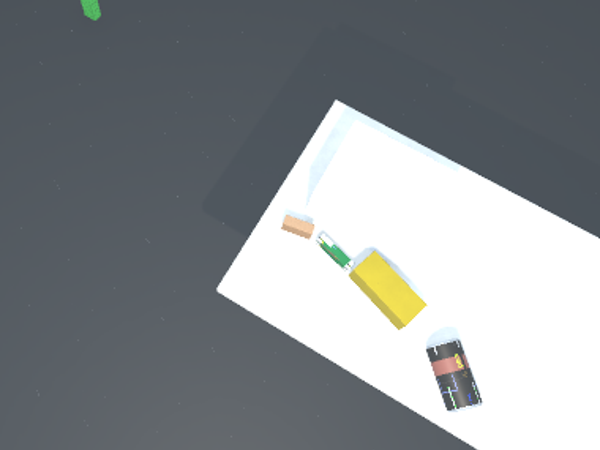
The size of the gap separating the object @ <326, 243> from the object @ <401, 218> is 0.03 m.
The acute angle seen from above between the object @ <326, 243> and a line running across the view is 44 deg.
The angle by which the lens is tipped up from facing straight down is 22 deg.
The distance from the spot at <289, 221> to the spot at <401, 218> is 0.22 m.
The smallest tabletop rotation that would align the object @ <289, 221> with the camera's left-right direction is 18 deg.
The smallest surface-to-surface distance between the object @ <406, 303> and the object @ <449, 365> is 0.05 m.
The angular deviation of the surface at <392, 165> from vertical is 90 deg.
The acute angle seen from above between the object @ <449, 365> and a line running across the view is 75 deg.
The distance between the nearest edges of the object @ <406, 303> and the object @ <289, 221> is 0.11 m.
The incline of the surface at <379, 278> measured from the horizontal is 0 deg.
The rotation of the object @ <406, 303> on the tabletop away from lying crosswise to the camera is 47 deg.
